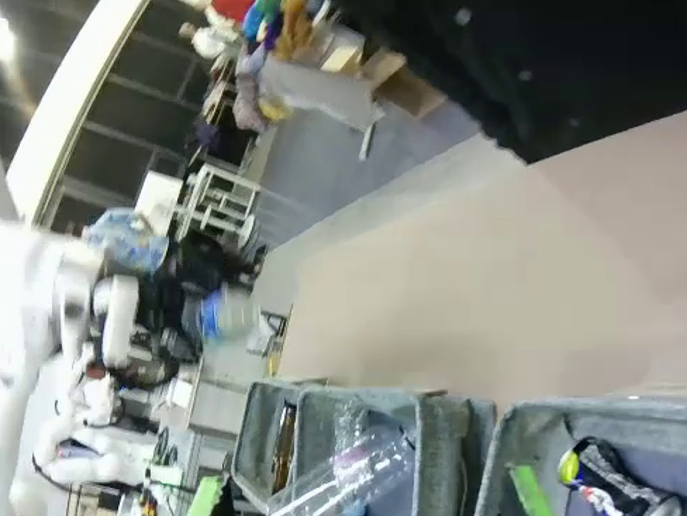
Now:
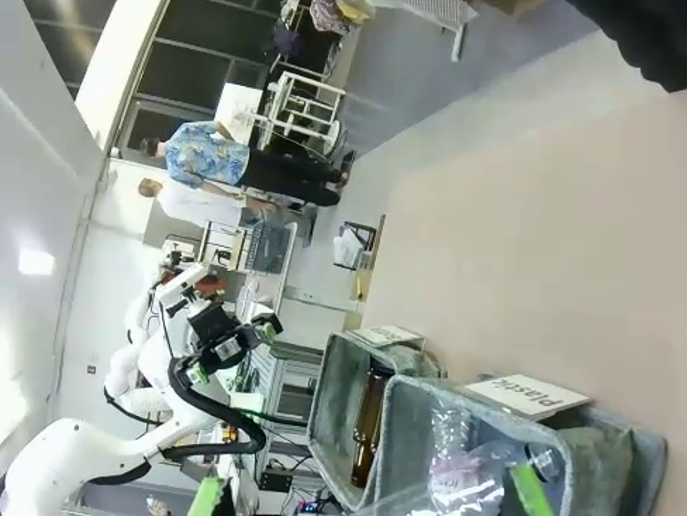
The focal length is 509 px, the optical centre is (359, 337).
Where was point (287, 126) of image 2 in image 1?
[204, 219]
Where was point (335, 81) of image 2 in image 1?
[251, 176]
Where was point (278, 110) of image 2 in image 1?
[196, 203]
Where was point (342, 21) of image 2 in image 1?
[262, 120]
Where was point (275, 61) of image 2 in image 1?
[195, 154]
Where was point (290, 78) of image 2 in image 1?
[209, 172]
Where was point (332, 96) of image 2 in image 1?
[248, 192]
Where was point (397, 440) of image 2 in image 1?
[308, 442]
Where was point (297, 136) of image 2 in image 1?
[213, 229]
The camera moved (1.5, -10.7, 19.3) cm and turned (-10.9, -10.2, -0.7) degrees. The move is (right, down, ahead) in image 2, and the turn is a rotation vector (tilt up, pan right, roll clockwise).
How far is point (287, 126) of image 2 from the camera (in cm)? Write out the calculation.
Match in image 1: (204, 219)
Lens distortion: too large to triangulate
Estimated depth ≈ 473.1 cm
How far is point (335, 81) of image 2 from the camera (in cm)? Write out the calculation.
Match in image 1: (251, 176)
Lens distortion: too large to triangulate
Estimated depth ≈ 529.5 cm
